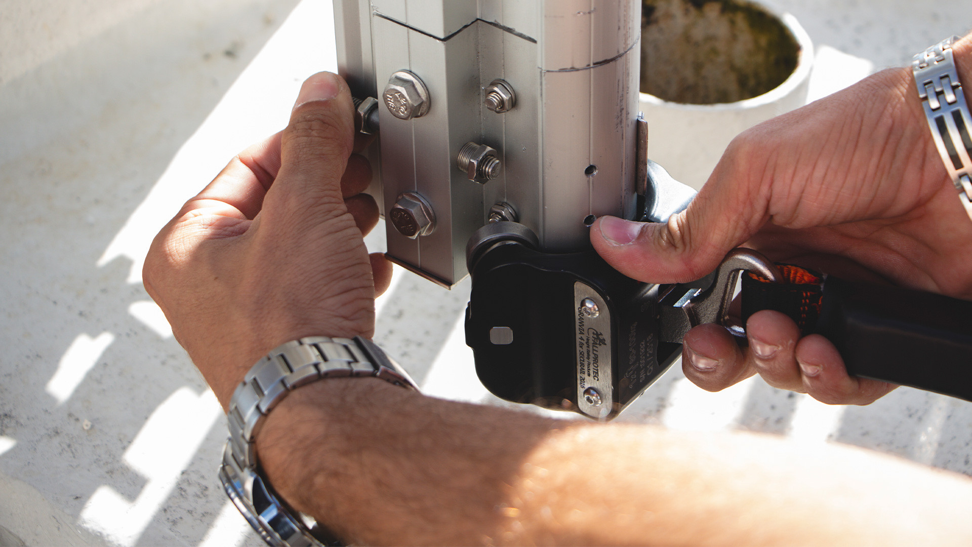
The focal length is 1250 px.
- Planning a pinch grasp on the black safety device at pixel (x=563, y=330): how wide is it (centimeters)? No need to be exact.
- 8cm
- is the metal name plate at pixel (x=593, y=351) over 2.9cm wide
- no
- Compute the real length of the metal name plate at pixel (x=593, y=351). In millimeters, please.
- 53mm
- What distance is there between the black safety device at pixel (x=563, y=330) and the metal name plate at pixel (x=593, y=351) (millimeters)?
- 15mm
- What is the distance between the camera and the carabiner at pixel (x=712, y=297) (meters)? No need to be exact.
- 0.50m
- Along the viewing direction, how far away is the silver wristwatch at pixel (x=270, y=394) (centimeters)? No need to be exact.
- 44cm
